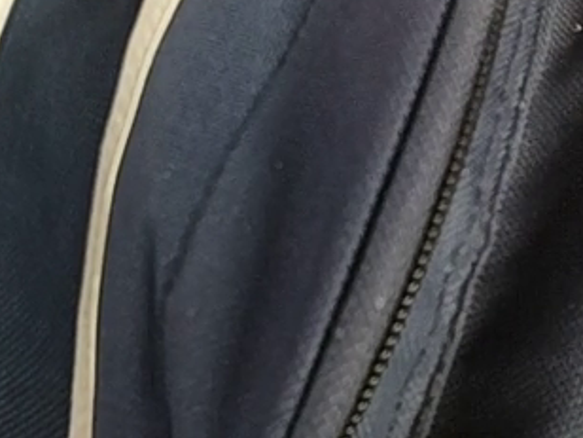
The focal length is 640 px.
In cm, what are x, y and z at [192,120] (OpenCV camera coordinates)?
(-1.8, -1.8, 11.4)

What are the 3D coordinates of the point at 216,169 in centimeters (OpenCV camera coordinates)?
(-1.3, -0.8, 10.9)

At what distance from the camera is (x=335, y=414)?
0.083 metres

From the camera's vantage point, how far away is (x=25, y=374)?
143mm

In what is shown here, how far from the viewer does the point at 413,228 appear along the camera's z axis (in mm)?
90

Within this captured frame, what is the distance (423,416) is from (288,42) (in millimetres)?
66

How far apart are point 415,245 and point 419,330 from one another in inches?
0.53

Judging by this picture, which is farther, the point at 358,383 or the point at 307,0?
the point at 307,0

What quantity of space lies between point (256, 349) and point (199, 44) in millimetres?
60

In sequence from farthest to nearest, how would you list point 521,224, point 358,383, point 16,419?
point 16,419
point 521,224
point 358,383

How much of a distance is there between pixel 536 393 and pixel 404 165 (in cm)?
4.1

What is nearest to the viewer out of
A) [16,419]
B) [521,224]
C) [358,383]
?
[358,383]

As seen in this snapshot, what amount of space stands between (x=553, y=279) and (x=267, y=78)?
0.193ft

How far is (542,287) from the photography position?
0.101m

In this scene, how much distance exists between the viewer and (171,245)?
11.0cm

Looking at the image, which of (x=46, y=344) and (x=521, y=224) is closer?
(x=521, y=224)

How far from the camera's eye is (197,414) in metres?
0.094

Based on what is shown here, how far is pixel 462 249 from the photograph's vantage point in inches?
3.87

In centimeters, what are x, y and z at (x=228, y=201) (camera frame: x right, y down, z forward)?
(-1.0, -0.3, 10.4)

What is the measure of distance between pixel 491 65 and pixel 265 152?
1.58 inches

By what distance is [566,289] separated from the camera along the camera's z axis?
0.098 meters

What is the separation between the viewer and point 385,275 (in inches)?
3.45

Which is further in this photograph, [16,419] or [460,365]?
[16,419]
